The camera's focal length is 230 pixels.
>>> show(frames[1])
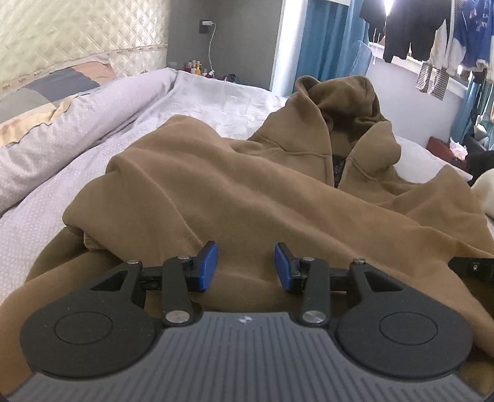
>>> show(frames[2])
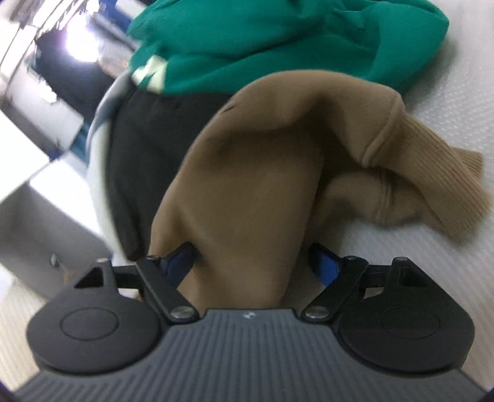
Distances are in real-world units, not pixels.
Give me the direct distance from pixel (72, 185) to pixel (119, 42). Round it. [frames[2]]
114 centimetres
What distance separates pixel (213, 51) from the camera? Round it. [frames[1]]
127 centimetres
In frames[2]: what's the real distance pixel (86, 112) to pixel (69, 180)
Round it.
79 centimetres
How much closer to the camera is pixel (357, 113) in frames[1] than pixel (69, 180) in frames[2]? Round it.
100 centimetres
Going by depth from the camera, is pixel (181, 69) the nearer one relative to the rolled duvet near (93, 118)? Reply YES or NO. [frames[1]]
NO
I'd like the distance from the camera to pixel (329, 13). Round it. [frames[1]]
151 centimetres
